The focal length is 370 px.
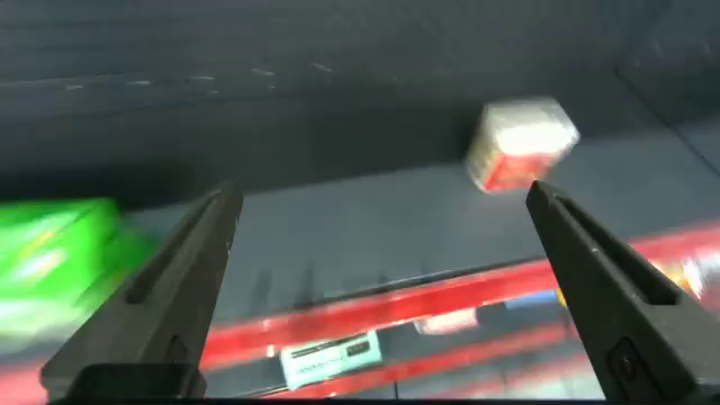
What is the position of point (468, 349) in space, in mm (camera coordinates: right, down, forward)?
(227, 282, 748)

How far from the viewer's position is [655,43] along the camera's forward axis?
0.594 metres

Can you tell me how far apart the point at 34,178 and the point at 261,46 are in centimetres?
29.9

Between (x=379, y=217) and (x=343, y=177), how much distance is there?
0.224ft

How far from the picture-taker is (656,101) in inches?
21.17

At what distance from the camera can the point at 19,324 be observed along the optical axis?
11.21 inches

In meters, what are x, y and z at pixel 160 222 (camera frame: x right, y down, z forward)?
(-0.206, 0.013, 0.393)

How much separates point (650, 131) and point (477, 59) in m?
0.252

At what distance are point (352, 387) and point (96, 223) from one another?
59.5 centimetres

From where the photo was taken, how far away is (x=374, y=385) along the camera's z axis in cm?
73.7

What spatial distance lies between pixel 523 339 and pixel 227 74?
0.736 metres

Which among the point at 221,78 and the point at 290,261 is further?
the point at 221,78

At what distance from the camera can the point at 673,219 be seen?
409mm

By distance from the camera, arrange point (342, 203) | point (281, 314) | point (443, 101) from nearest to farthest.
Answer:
point (281, 314) → point (342, 203) → point (443, 101)

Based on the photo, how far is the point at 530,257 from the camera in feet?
1.229

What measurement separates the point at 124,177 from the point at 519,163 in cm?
43.4

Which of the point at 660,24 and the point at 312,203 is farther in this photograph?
the point at 660,24

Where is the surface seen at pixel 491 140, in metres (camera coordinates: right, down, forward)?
(0.140, -0.072, 0.384)

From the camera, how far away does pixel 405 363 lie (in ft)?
2.395

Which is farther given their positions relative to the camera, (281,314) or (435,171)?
(435,171)

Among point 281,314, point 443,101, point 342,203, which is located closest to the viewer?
point 281,314

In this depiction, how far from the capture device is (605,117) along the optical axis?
1.671ft

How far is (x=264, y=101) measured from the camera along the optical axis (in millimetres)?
503
